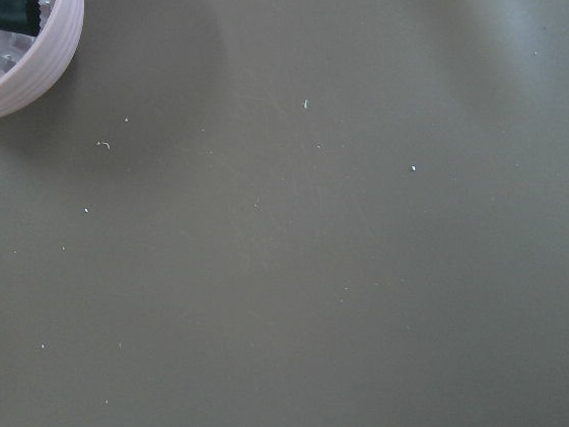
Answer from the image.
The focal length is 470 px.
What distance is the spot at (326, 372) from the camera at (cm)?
35.0

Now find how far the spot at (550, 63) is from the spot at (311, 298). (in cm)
26.4

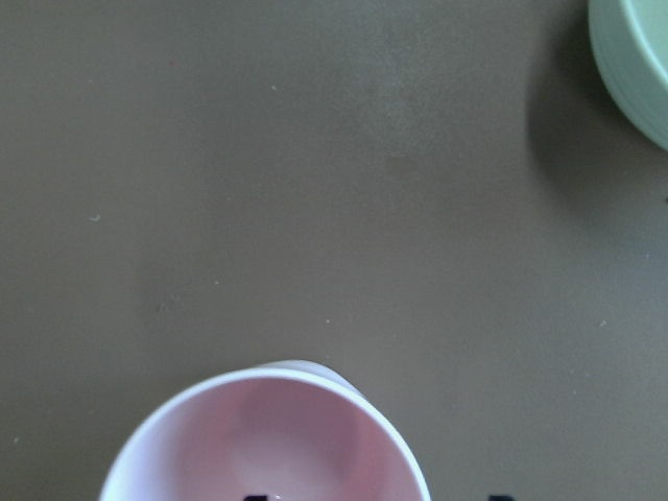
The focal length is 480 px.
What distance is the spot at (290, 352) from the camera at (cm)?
19.4

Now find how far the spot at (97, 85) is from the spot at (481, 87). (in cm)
16.2

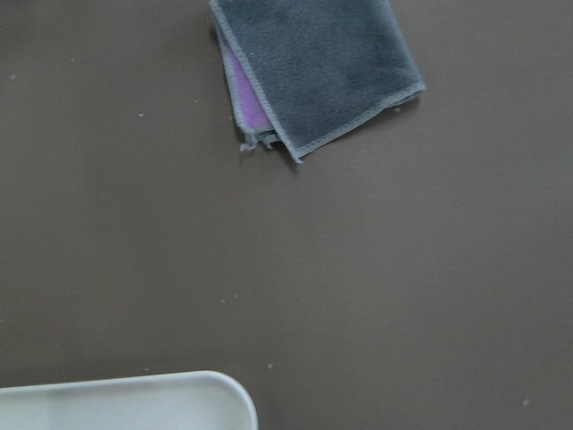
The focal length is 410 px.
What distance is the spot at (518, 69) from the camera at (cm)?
29.4

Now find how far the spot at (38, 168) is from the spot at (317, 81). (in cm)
21.6

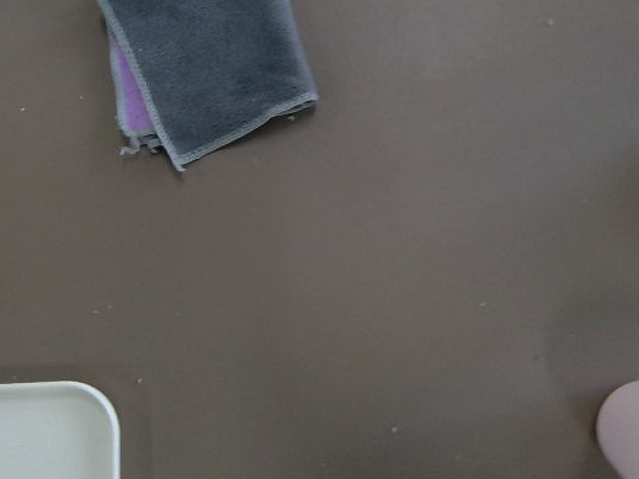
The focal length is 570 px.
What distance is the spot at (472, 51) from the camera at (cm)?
37.3

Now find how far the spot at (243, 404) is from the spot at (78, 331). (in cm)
11.8

